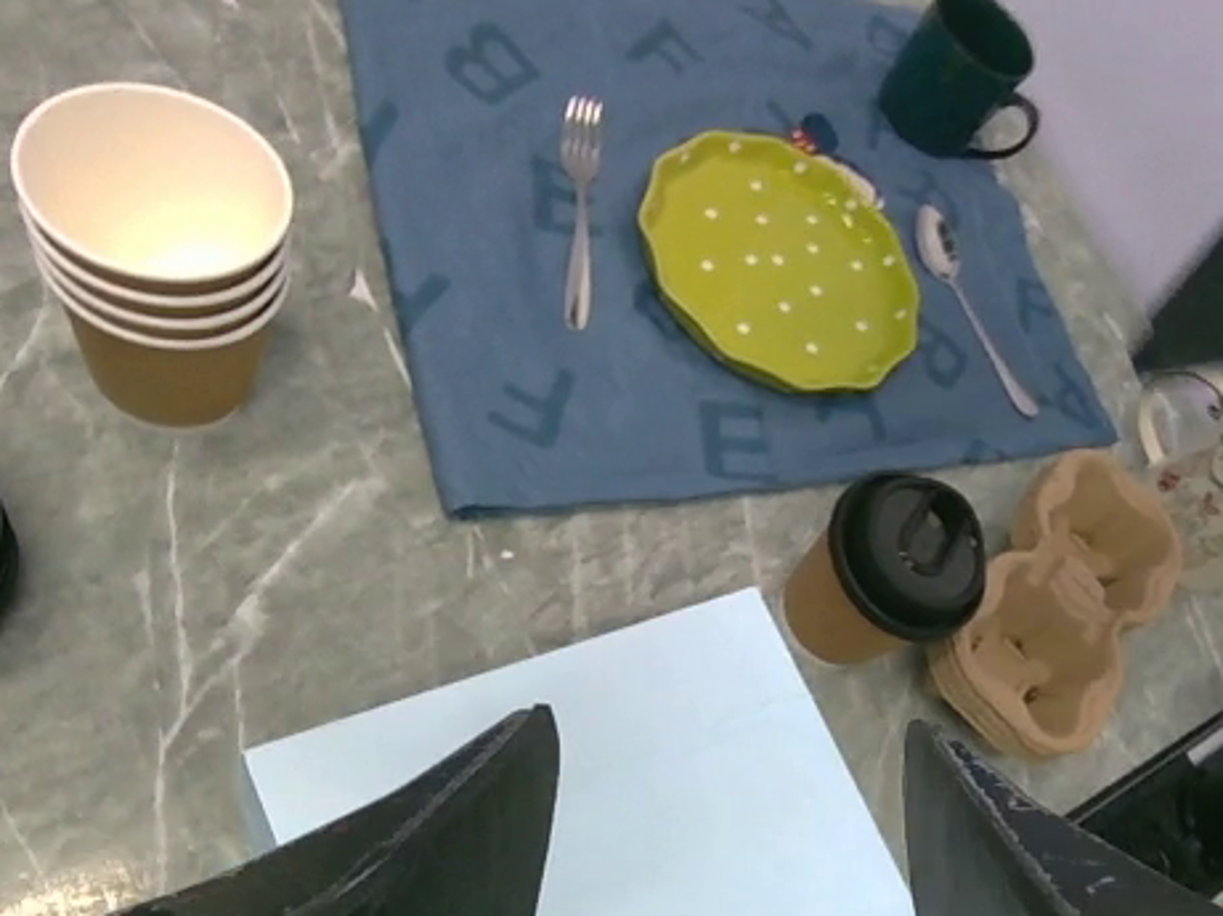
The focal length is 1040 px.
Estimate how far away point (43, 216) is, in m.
0.348
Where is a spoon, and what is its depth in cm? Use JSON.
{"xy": [935, 240], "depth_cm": 74.7}
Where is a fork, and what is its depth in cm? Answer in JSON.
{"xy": [579, 134], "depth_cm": 63.8}
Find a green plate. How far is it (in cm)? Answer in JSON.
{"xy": [781, 272], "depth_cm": 67.0}
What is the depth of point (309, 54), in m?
0.580
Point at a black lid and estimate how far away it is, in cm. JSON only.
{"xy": [905, 532], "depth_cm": 50.3}
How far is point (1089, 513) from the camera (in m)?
0.667
